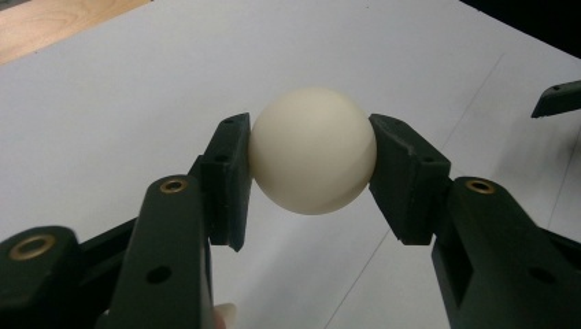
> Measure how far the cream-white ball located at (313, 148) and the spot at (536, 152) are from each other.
I'd say 26.4 centimetres.
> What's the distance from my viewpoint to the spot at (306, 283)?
Its depth is about 17.6 centimetres.
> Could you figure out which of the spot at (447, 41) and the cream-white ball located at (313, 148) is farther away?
Looks like the spot at (447, 41).
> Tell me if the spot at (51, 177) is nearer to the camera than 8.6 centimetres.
nope
